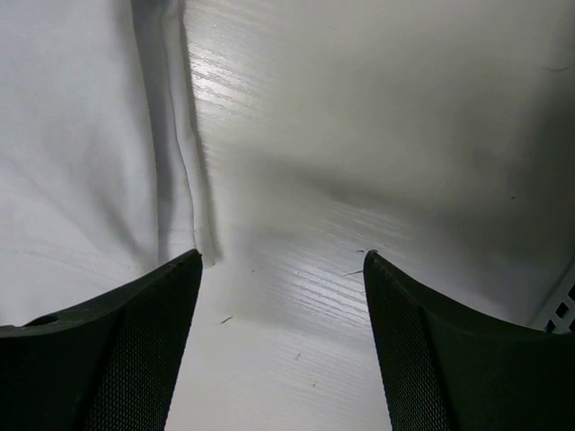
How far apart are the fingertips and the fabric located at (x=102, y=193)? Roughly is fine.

9 cm

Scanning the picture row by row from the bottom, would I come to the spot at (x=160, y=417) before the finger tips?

yes

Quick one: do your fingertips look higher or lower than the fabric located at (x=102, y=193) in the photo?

lower

